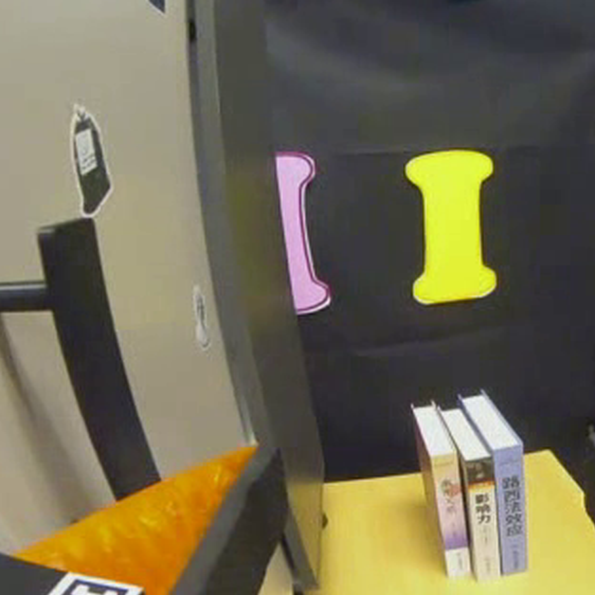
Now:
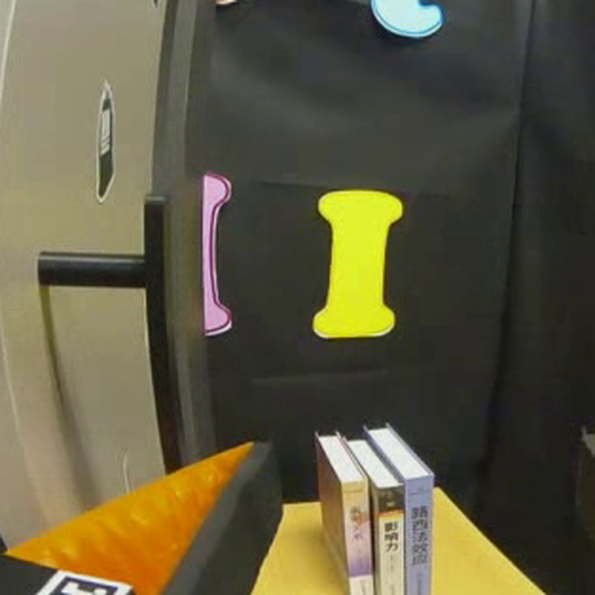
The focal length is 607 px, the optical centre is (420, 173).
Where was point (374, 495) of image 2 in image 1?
[463, 467]
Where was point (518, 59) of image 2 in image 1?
[594, 0]
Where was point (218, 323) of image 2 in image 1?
[314, 299]
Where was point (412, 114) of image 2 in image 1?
[492, 68]
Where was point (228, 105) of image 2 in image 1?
[299, 83]
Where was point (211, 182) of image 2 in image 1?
[289, 162]
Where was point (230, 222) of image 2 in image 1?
[317, 198]
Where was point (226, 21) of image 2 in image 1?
[283, 3]
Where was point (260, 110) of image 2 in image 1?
[334, 84]
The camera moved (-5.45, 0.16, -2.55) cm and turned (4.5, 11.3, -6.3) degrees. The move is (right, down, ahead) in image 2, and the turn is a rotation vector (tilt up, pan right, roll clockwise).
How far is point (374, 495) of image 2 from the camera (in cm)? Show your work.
In image 1: (463, 467)
Lens distortion: too large to triangulate
Estimated depth ≈ 55.8 cm
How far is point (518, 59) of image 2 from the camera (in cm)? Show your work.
In image 1: (594, 0)
Lens distortion: too large to triangulate
Estimated depth ≈ 128.6 cm
